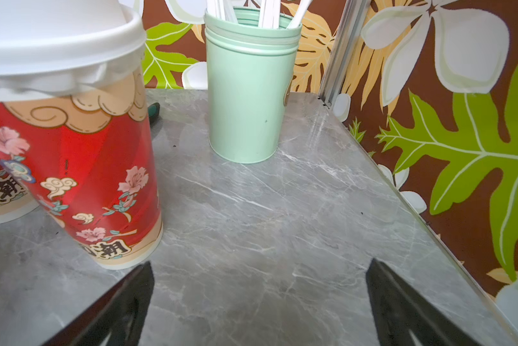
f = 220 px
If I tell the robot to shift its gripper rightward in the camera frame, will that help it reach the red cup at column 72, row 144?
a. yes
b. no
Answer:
b.
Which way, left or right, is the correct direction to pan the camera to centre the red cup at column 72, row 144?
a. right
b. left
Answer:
b.
